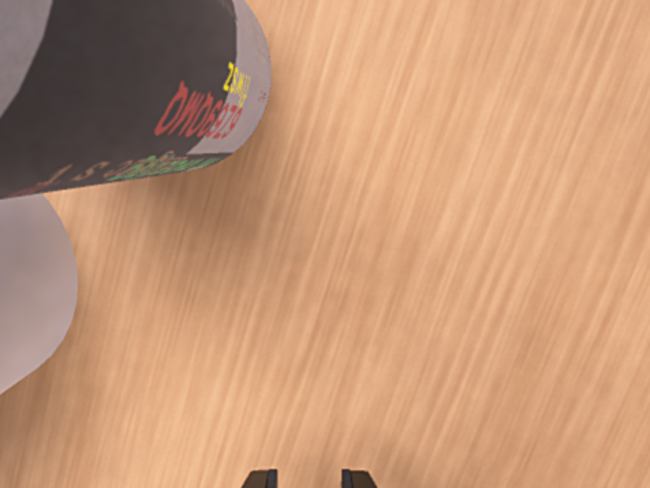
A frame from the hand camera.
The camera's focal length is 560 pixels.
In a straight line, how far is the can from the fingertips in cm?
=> around 11.4 cm
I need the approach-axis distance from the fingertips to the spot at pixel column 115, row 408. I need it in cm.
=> around 3.8 cm
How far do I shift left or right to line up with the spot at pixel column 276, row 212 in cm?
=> left: 0.9 cm
